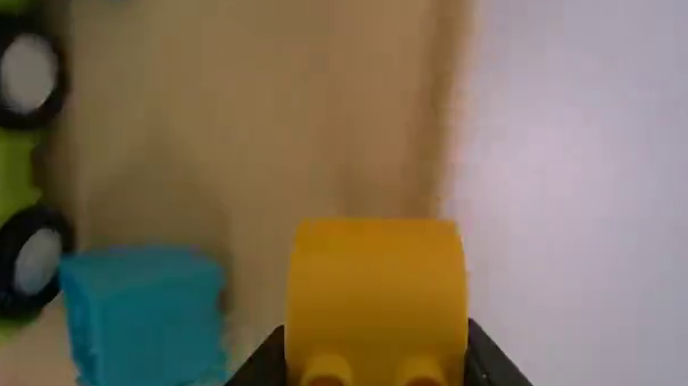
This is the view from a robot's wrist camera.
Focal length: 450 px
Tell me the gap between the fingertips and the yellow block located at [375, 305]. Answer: 2.4 cm.
